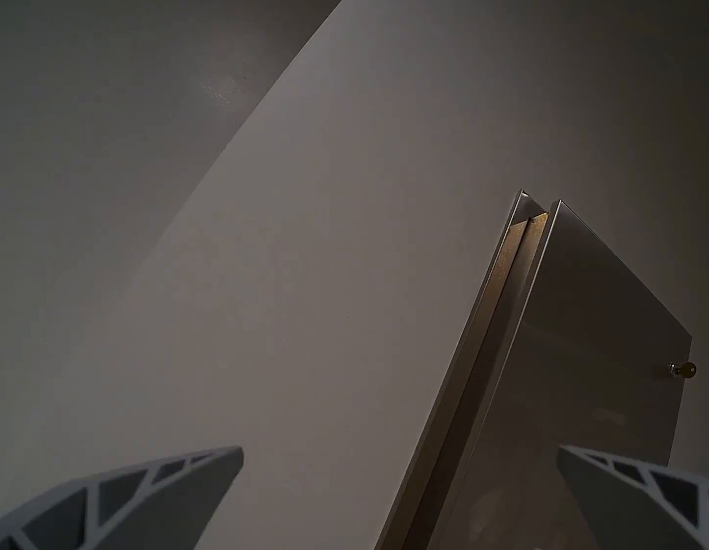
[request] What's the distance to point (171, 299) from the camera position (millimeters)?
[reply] 368 millimeters
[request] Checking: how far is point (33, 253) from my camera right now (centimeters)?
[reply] 57.9 centimeters
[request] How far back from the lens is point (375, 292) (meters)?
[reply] 0.446 meters
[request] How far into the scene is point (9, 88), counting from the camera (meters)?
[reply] 0.597 meters
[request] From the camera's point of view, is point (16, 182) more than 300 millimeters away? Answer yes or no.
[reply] yes
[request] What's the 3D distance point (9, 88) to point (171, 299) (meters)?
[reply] 0.475 meters
